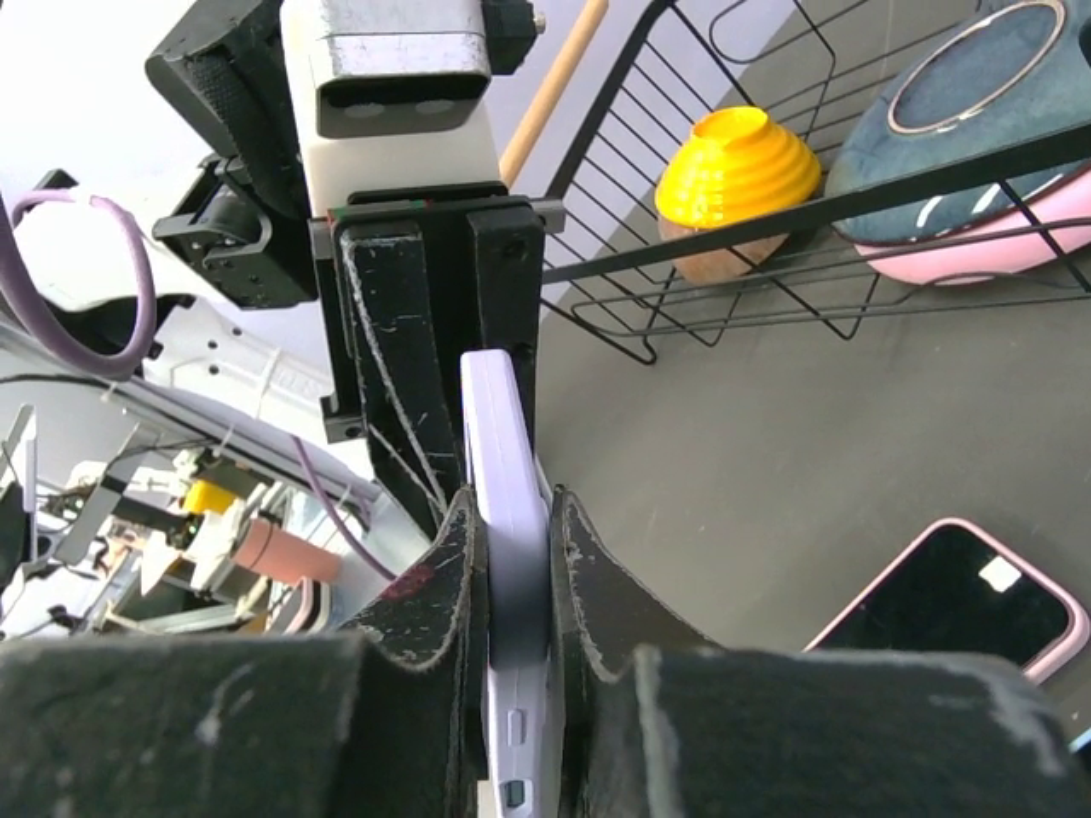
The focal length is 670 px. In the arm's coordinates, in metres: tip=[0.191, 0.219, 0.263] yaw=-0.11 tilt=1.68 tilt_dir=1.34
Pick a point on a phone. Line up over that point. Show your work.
Phone: pixel (960, 592)
Going straight down, the gripper lands at: (998, 792)
Error right in the picture ≈ 0.028 m (measured parallel to the ground, though from here the point appears left of the landing spot)
Error up in the picture ≈ 0.072 m
Picture right, in the arm's axes = (cos(yaw), sin(yaw)) = (cos(-0.11), sin(-0.11)) = (0.994, -0.110)
Picture up, in the arm's axes = (-sin(yaw), cos(yaw)) = (0.110, 0.994)
Move = error right · picture right + error up · picture up = 0.028 · (0.994, -0.110) + 0.072 · (0.110, 0.994) = (0.036, 0.068) m
Goal = tip + move = (0.191, 0.219) + (0.036, 0.068) = (0.227, 0.287) m
Distance to move = √(0.036² + 0.068²) = 0.077 m
Lined up already (within 0.02 m)? 0.077 ≥ 0.02, so no
